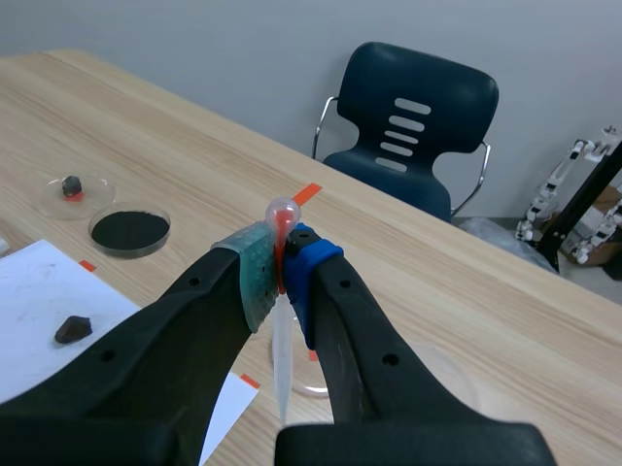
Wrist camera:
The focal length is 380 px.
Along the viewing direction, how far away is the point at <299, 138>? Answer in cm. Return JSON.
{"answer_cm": 140.6}
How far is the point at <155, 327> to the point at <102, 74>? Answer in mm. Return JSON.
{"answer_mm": 852}
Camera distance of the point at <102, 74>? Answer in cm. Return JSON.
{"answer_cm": 74.7}
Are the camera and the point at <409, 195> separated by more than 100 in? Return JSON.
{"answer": false}
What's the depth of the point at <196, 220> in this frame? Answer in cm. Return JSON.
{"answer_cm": 49.1}
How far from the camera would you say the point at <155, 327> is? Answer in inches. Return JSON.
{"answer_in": 2.7}
